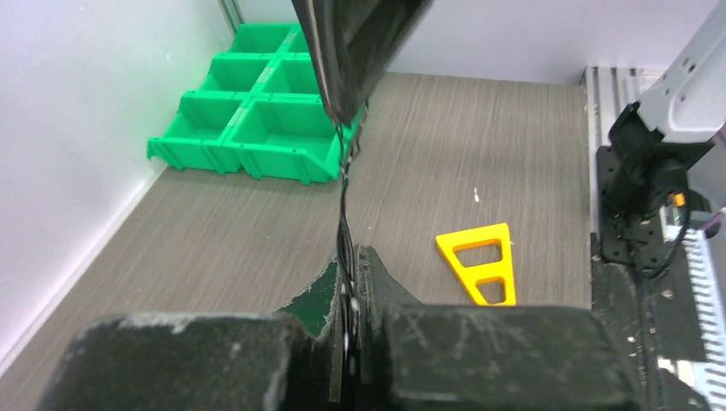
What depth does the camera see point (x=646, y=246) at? 455 mm.
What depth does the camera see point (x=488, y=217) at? 525 mm.
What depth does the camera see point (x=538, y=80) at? 733 mm.
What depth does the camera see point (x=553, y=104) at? 640 mm.
